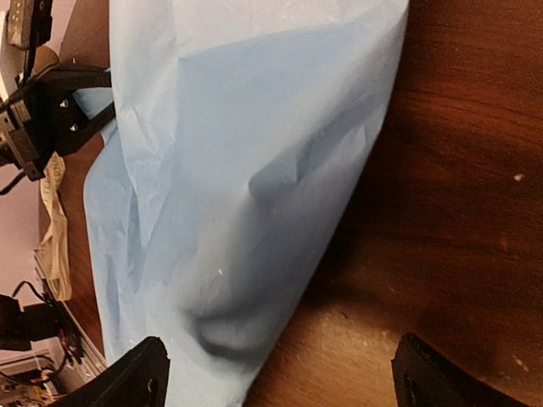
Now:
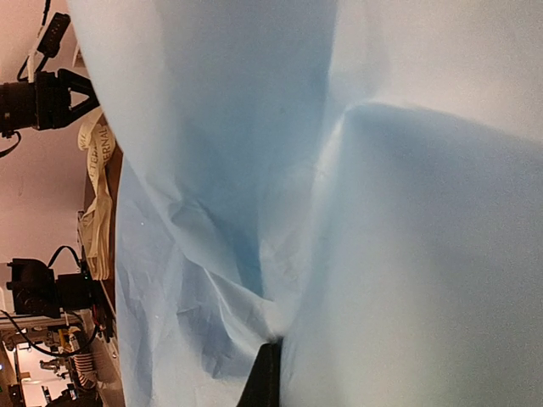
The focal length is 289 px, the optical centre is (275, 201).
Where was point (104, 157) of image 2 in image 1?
[56, 180]
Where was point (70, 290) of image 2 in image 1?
[37, 318]
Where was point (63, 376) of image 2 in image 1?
out of view
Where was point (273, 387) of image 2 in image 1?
on the gripper
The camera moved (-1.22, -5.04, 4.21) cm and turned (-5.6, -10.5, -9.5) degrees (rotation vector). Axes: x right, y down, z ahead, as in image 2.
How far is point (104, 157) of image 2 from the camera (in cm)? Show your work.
Same point in image 1: (56, 180)
Lens distortion: too large to triangulate
Depth ~ 32.5 cm
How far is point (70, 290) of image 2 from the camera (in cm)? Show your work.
Same point in image 1: (37, 318)
Lens distortion: too large to triangulate
Depth ~ 36.5 cm
